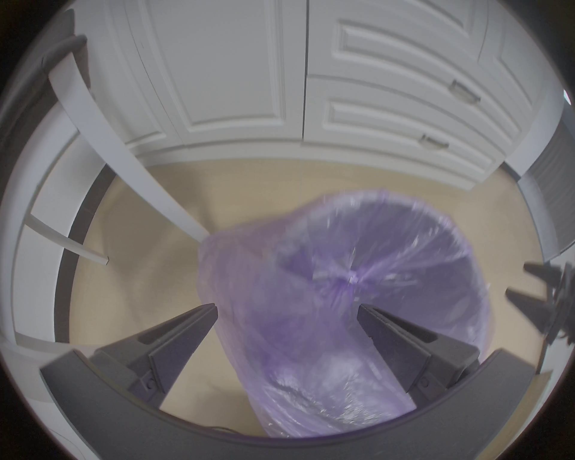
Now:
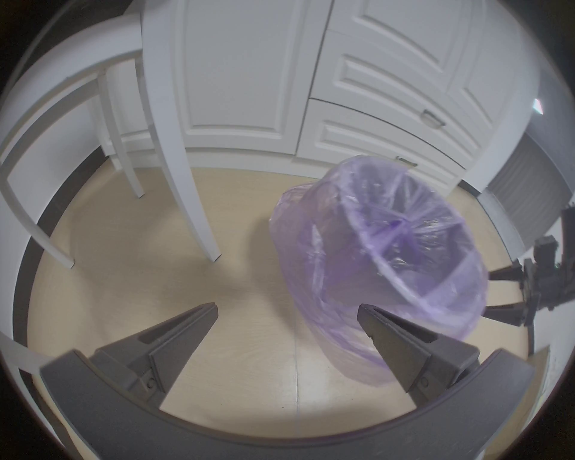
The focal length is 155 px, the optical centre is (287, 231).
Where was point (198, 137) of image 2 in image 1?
[200, 133]
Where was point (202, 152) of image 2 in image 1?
[208, 146]
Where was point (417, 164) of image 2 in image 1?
[448, 145]
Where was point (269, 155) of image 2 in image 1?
[275, 142]
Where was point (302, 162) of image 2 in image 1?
[312, 146]
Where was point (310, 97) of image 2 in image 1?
[307, 75]
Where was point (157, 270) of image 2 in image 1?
[175, 266]
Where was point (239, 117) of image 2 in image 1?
[235, 108]
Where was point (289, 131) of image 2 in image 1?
[291, 115]
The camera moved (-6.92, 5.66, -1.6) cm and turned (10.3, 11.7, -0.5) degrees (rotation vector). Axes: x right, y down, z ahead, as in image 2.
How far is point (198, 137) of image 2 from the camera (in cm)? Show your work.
Match in image 1: (200, 133)
Lens distortion: too large to triangulate
Estimated depth ≈ 39.9 cm
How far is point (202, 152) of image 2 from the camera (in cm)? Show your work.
Match in image 1: (208, 146)
Lens distortion: too large to triangulate
Estimated depth ≈ 45.0 cm
